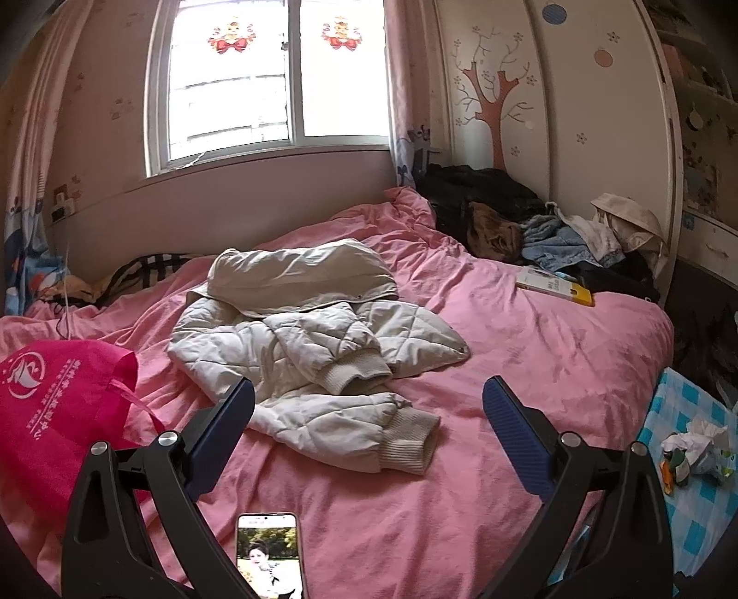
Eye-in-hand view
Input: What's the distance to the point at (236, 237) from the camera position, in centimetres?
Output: 107.2 centimetres.
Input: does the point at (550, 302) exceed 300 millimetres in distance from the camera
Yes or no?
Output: Yes.
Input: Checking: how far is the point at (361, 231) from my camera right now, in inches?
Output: 40.9 inches.
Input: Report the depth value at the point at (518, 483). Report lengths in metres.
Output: 0.236 metres.
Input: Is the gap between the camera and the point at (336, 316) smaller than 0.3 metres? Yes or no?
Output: No.
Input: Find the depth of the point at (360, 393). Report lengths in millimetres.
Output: 382 millimetres.
